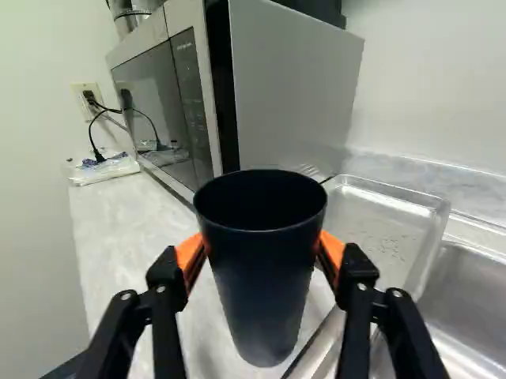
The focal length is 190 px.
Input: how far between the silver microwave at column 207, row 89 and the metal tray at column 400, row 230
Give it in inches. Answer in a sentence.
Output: My estimate is 14.8 inches.
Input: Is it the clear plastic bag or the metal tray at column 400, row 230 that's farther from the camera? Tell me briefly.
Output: Looks like the clear plastic bag.
